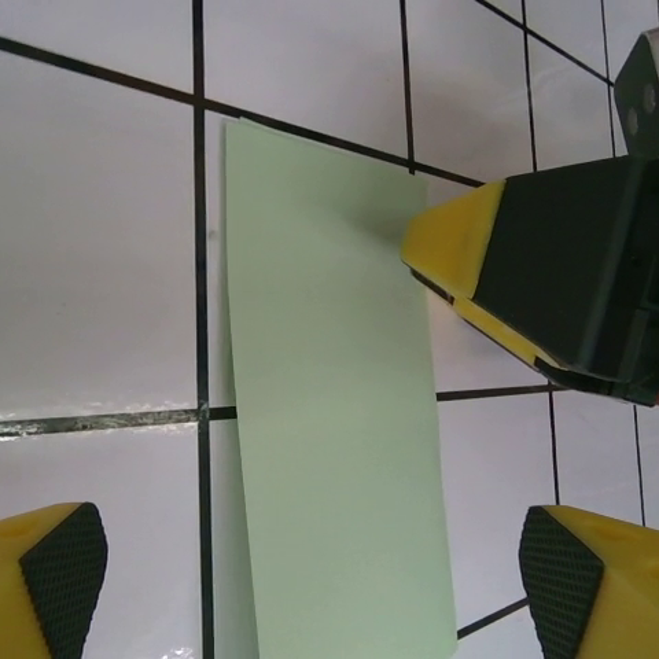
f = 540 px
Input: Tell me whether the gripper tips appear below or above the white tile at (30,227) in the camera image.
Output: Below.
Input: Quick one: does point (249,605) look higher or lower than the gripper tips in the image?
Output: Lower.
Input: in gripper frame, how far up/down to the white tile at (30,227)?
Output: Up 3.4 cm.
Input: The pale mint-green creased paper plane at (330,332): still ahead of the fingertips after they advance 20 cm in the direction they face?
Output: No.
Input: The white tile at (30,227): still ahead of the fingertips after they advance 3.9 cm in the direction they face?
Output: Yes.
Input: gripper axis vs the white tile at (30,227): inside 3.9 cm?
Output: No.
